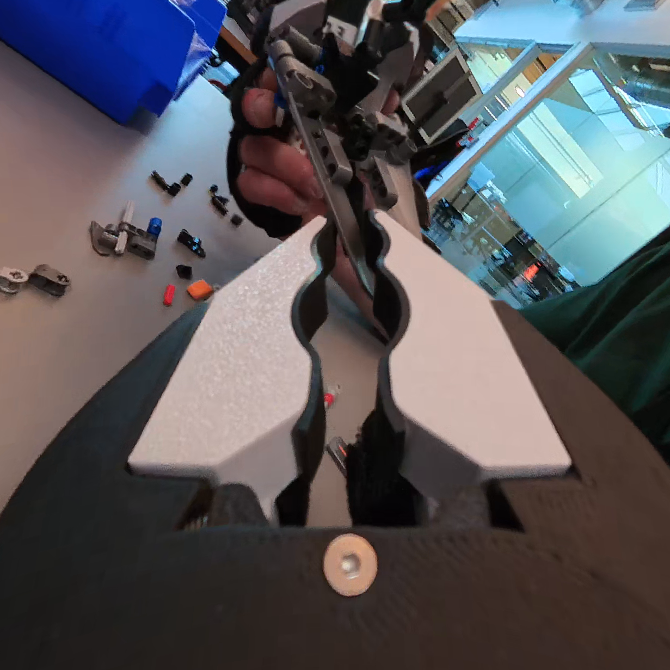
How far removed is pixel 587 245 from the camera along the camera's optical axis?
3285 mm

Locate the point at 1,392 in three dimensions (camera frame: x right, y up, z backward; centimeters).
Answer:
(-11.9, -1.7, -16.8)

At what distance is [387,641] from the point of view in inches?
1.95

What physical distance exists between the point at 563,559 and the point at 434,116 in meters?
1.890

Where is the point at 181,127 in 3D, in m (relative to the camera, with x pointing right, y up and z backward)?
(-0.154, 0.212, -0.415)

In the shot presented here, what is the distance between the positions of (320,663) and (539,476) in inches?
1.45

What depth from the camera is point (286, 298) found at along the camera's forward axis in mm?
95

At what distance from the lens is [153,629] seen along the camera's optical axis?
51 mm

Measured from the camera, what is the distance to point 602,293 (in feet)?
1.376

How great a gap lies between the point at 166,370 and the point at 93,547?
2.9cm

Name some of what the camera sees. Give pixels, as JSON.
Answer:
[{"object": "lego assembly", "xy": [339, 100]}]

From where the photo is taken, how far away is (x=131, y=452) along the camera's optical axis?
7.0 cm

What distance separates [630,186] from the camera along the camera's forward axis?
2.928 metres

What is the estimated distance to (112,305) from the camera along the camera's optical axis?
0.741 feet
